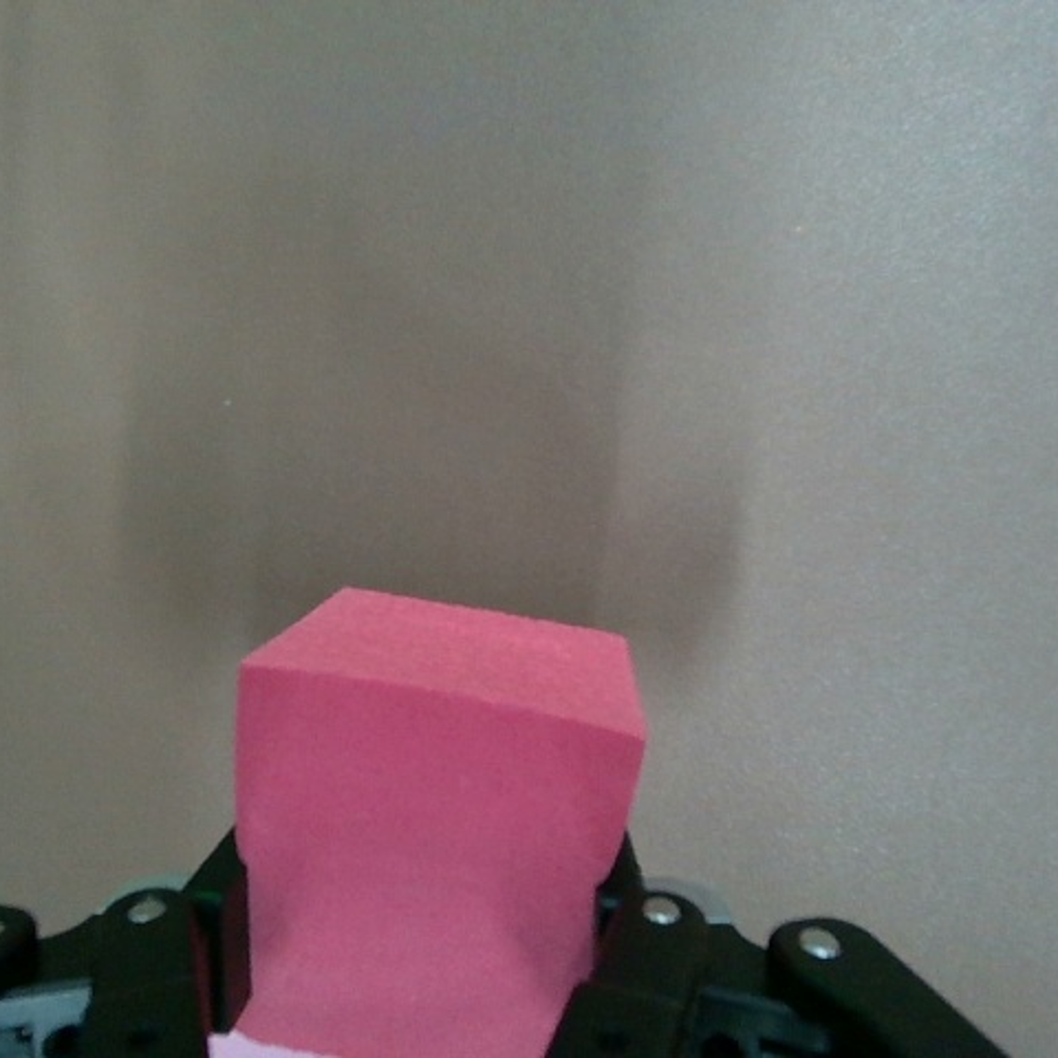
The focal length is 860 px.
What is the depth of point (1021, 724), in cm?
17.9
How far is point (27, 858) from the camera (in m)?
0.23
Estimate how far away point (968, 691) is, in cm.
18.1
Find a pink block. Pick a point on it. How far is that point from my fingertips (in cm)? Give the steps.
Where the fingertips would meet: pixel (436, 861), depth ≈ 16.4 cm
Pink block: pixel (441, 754), depth ≈ 11.9 cm
Ahead = object depth − fingertip depth = 11.9 − 16.4 = -4.5 cm
Right of the fingertips ≈ 0.4 cm
Down from the fingertips ≈ -3.2 cm
Total distance = √(ahead² + right² + down²) = √((-4.5)² + 0.4² + (-3.2)²) = 5.5 cm
